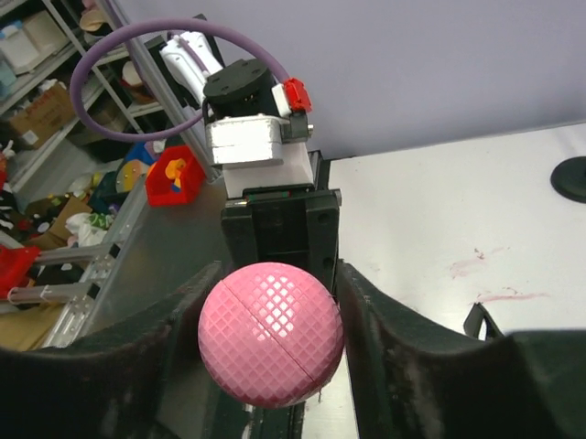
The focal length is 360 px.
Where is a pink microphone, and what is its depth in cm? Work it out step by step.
Position in the image: (271, 336)
Edges: (209, 371), (331, 298)
Apparent size = √((331 − 209)² + (371 − 298)²) = 142 px
Real size ≈ 4.2 cm
Depth = focal length × real size ÷ apparent size = 360 × 4.2 ÷ 142 = 10.6 cm
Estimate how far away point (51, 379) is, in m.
0.05
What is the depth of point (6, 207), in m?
1.93
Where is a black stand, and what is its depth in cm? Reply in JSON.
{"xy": [569, 176], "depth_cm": 63.9}
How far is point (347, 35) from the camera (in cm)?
70.6
